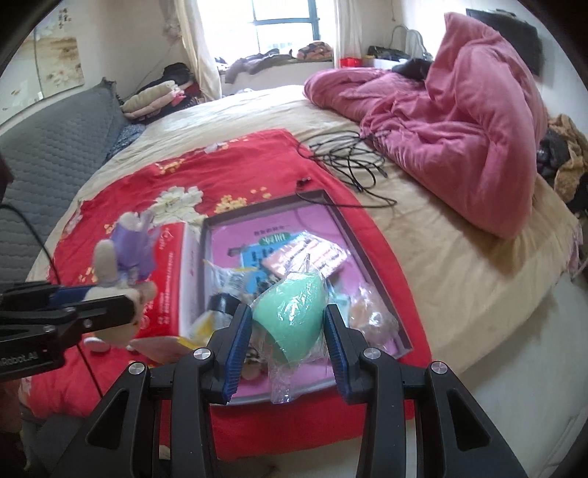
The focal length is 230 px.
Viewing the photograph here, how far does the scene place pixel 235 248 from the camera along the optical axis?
36.4 centimetres

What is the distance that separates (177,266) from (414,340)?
0.304m

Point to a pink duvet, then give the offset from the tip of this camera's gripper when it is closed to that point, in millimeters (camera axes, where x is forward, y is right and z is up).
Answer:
(459, 129), offset (167, 327, 272)

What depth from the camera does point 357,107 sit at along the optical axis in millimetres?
676

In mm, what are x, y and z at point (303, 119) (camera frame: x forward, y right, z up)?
(797, 54, 527)

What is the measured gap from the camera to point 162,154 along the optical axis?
75.7 cm

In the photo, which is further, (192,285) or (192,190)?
(192,190)

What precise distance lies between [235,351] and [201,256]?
0.274 metres

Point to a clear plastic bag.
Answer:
[294, 313]

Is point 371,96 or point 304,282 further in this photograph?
point 371,96

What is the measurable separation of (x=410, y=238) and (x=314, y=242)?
0.539 feet

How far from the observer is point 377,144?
541 mm

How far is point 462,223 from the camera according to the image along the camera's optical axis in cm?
35.1

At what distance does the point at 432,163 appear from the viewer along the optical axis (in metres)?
0.355

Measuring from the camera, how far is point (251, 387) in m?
0.220

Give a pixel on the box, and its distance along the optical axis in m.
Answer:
(350, 237), 0.328 m

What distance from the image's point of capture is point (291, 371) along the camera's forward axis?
110 mm

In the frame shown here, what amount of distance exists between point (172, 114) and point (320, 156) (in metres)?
1.550

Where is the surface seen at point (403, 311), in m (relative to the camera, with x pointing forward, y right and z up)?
(0.254, 0.144, -0.076)

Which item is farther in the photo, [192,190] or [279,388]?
[192,190]
